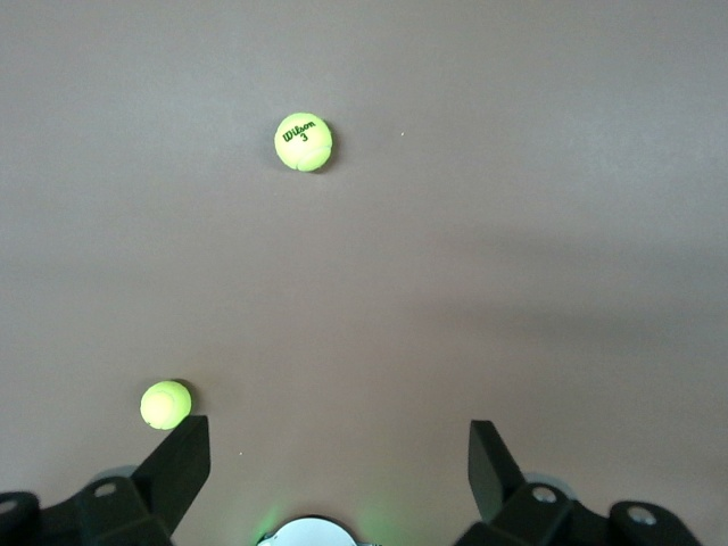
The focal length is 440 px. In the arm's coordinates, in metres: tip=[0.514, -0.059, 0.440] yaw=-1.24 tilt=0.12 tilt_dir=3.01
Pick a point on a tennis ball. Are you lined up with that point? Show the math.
Tennis ball: at (304, 141)
Going straight down, the gripper lands at: (377, 260)
Offset right in the image ≈ -0.081 m
Offset up in the image ≈ 0.150 m
Image right, in the arm's axes = (cos(yaw), sin(yaw)) = (cos(-1.24), sin(-1.24)) = (0.325, -0.946)
Image up, in the arm's axes = (-sin(yaw), cos(yaw)) = (0.946, 0.325)
Move = offset right × image right + offset up × image up = -0.081 × (0.325, -0.946) + 0.150 × (0.946, 0.325) = (0.116, 0.125) m
Target = tip + move = (0.514, -0.059) + (0.116, 0.125) = (0.630, 0.066) m
Distance to move = √(0.116² + 0.125²) = 0.171 m
Lined up (within 0.02 m)? 0.171 ≥ 0.02, so no
